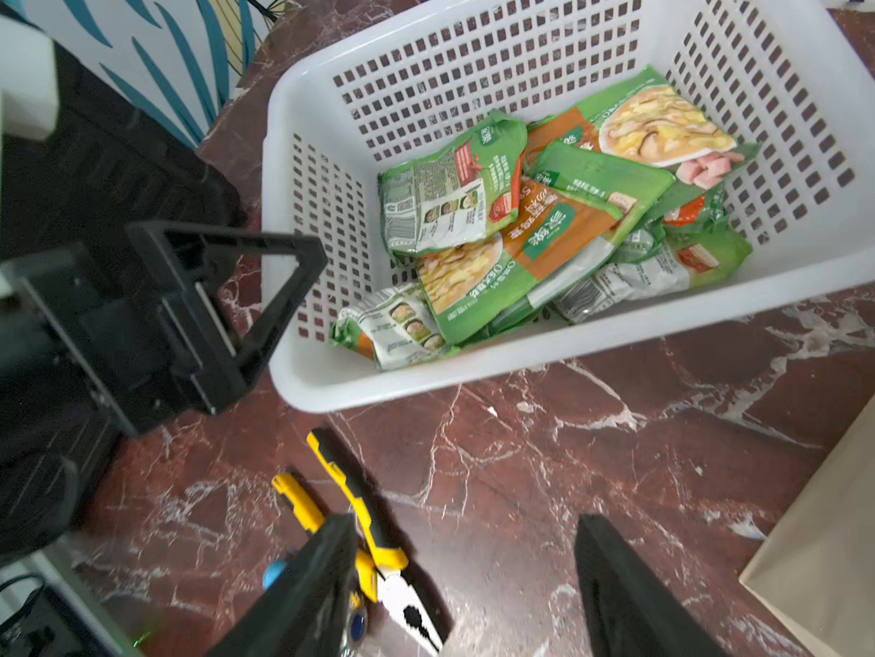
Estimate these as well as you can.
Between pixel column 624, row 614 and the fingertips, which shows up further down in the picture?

pixel column 624, row 614

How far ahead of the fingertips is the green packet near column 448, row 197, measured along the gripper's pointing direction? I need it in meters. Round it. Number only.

0.27

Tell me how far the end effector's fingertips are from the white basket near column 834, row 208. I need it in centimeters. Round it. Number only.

25

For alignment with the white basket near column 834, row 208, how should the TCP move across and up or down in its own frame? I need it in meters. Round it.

right: 0.20 and up: 0.05

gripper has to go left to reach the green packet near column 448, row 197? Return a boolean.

true

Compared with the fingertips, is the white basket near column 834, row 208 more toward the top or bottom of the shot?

top

